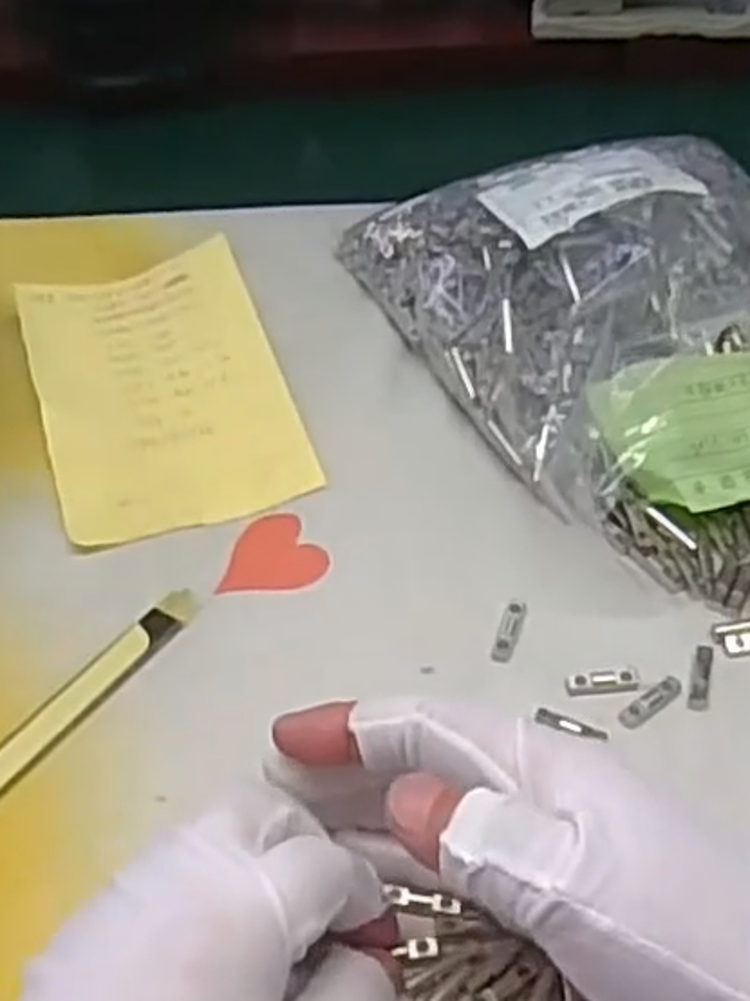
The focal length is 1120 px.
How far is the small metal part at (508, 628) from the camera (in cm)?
38.1
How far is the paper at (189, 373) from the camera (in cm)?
46.2
